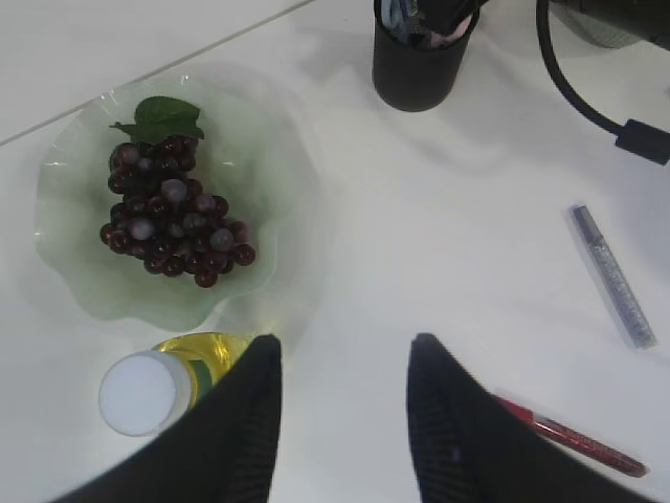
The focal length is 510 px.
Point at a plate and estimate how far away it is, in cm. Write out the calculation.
Location: (245, 165)
Endpoints: (123, 317), (205, 81)
Span in the image = sqrt((205 - 123)**2 + (317 - 81)**2) = 250 px
Real span ~ 21.3 cm
Distance from the camera = focal length * real span / span in the image = 510 * 21.3 / 250 = 43.5 cm
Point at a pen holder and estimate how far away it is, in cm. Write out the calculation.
Location: (412, 78)
Endpoints: (373, 53), (460, 63)
Span in the image = sqrt((460 - 373)**2 + (63 - 53)**2) = 88 px
Real span ~ 7.4 cm
Distance from the camera = focal length * real span / span in the image = 510 * 7.4 / 88 = 42.9 cm
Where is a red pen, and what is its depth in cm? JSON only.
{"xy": [550, 430], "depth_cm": 42.0}
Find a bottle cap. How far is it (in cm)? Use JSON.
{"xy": [144, 390], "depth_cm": 25.1}
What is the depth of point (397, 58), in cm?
42.2
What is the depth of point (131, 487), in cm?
6.4
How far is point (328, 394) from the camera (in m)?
0.44
